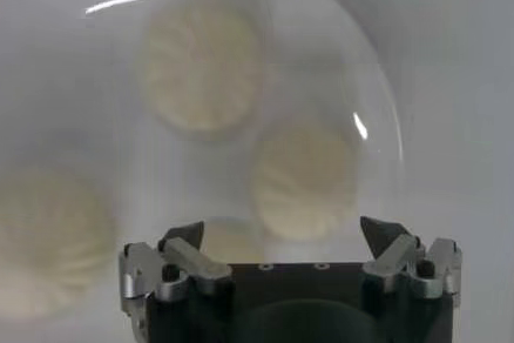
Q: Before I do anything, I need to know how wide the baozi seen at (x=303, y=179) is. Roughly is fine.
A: 3 inches
